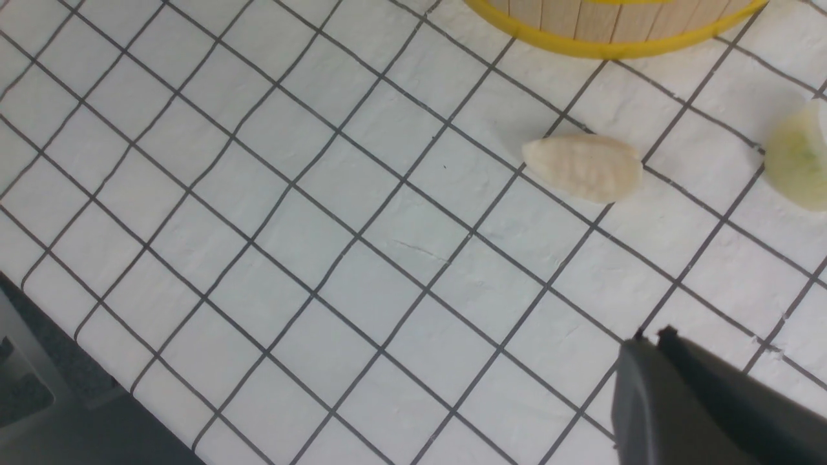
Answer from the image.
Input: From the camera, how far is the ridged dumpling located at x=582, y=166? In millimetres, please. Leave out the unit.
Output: 292
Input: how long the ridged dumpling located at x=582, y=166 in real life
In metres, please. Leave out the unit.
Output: 0.06
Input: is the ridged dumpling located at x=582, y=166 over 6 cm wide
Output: No
